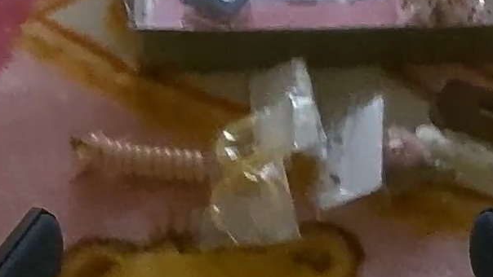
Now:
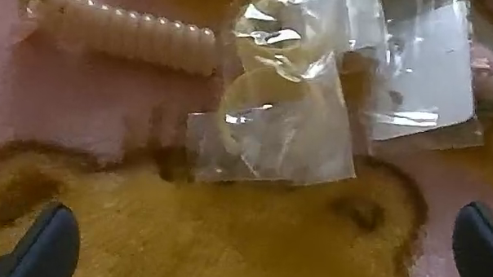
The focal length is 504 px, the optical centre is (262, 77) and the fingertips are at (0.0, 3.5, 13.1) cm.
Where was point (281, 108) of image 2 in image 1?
[248, 198]
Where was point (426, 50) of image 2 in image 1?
[354, 141]
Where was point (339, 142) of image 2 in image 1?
[287, 217]
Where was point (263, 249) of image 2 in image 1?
out of view
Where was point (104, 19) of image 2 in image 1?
[129, 155]
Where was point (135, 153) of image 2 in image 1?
[160, 239]
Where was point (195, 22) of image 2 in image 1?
[189, 147]
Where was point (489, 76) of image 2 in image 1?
[402, 152]
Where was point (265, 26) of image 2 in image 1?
[235, 144]
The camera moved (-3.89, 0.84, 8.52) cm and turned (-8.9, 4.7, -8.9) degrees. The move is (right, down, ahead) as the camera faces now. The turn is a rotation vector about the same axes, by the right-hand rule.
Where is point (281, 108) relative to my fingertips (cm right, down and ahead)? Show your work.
Same point in image 1: (248, 198)
Lens distortion: small
Corrected for the turn = (248, 198) rotated by (8.9, -4.7, 8.9) degrees = (195, 112)
Shift in x = 195 - 281 = -86 px
Pixels from centre = 195 - 262 = -67 px
Depth = (focal length × move right - pixels from centre × move ahead) / shift = (504 × (-3.89) - (-67) × 8.52) / (-86) = (-1960.56 - (-570.84)) / (-86) = -1389.72 / (-86) = 16.2 cm
Right of the camera = (x - centre x) × depth / focal length = (281 - 262) × 16.2 / 504 = 0.6 cm
Down from the camera = (y - centre y) × depth / focal length = (108 - 77) × 16.2 / 504 = 1.0 cm
From the fingertips = (right, down, depth) - fingertips = (0.6, 1.0, 16.2) - (0.0, 3.5, 13.1) = (0.6, -2.5, 3.1) cm
Is that point where the fingertips would close? no
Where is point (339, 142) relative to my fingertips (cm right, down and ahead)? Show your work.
Same point in image 1: (287, 217)
Lens distortion: small
Corrected for the turn = (287, 217) rotated by (8.9, -4.7, 8.9) degrees = (230, 135)
Shift in x = 230 - 339 = -109 px
Pixels from centre = 230 - 262 = -32 px
Depth = (focal length × move right - pixels from centre × move ahead) / shift = (504 × (-3.89) - (-32) × 8.52) / (-109) = (-1960.56 - (-272.64)) / (-109) = -1687.92 / (-109) = 15.5 cm
Right of the camera = (x - centre x) × depth / focal length = (339 - 262) × 15.5 / 504 = 2.4 cm
Down from the camera = (y - centre y) × depth / focal length = (142 - 77) × 15.5 / 504 = 2.0 cm
From the fingertips = (right, down, depth) - fingertips = (2.4, 2.0, 15.5) - (0.0, 3.5, 13.1) = (2.4, -1.5, 2.4) cm
Is that point where the fingertips would close? no
